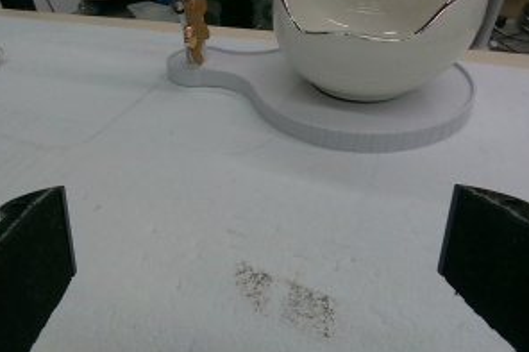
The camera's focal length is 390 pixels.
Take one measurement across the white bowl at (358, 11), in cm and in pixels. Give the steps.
Physical span ≈ 12.2 cm
Edges: (277, 36), (474, 36)
Span in the image = 474 - 277 = 197 px
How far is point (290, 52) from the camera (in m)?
0.27
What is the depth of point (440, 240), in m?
0.20
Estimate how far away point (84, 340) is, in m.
0.17
